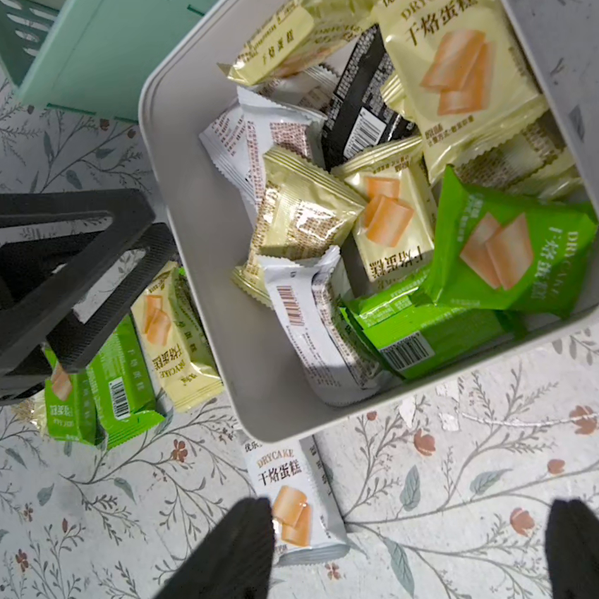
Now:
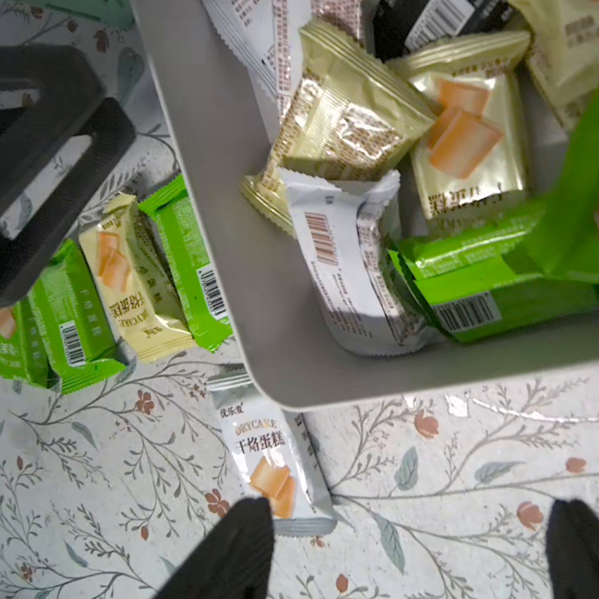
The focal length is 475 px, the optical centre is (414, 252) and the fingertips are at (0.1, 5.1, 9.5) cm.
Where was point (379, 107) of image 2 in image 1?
[322, 201]
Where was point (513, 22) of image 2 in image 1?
[415, 130]
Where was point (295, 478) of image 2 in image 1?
[310, 505]
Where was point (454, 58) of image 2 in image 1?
[376, 161]
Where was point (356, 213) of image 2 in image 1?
[311, 281]
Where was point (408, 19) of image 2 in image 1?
[344, 137]
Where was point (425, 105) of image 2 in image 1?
[358, 196]
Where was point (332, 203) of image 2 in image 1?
[295, 276]
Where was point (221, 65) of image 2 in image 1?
[216, 187]
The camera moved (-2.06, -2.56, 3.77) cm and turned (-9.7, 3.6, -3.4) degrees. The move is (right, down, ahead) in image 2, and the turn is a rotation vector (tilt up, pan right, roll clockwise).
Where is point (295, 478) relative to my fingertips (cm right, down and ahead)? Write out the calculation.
Same point in image 1: (310, 505)
Lens distortion: small
Without the rotation = (310, 505) rotated by (9.7, -3.6, 3.4) degrees = (275, 406)
Shift in y = 406 - 478 = -72 px
Pixels from centre = 406 - 252 = 154 px
Depth = (focal length * move down - pixels from centre * move ahead) / shift = (475 * (-2.56) - 154 * 3.77) / (-72) = (-1216 - 580.58) / (-72) = -1796.58 / (-72) = 25.0 cm
Right of the camera ≈ -6.2 cm
Down from the camera ≈ 11.1 cm
From the fingertips = (right, down, depth) - fingertips = (-6.2, 11.1, 25.0) - (0.1, 5.1, 9.5) = (-6.3, 6.0, 15.5) cm
Between the fingers? no
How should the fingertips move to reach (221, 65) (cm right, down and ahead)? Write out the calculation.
Same point in image 1: (216, 187)
Lens distortion: small, but non-square pixels can throw off triangulation
Depth by eye ≈ 21.3 cm
Right of the camera ≈ -8.6 cm
Down from the camera ≈ -7.8 cm
From the fingertips = (right, down, depth) - fingertips = (-8.6, -7.8, 21.3) - (0.1, 5.1, 9.5) = (-8.7, -12.9, 11.8) cm
Between the fingers? no
